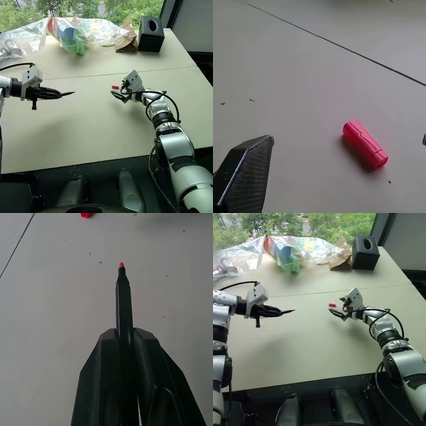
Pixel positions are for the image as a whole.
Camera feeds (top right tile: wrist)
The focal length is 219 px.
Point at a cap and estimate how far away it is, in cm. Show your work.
Pixel: (365, 144)
Opposite edges: (346, 123), (383, 165)
Span in the image = sqrt((383 - 346)^2 + (165 - 123)^2) = 56 px
True span: about 3.5 cm
Distance from the camera = focal length * true span / span in the image = 219 * 3.5 / 56 = 13.7 cm
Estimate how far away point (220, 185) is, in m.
0.061
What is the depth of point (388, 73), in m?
0.195
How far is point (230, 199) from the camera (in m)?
0.060
